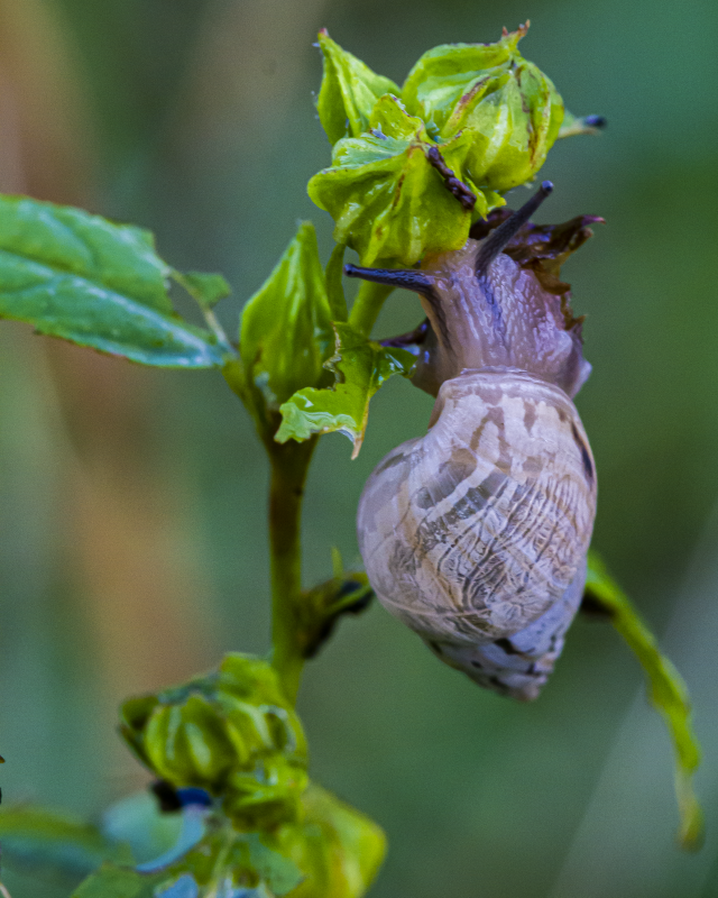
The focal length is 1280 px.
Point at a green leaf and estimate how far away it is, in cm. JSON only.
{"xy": [659, 693], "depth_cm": 9.4}
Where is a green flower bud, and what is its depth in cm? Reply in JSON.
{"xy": [397, 189], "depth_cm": 6.9}
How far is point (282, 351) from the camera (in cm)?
7.8
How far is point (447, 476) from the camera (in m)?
0.07
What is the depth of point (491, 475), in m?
0.07
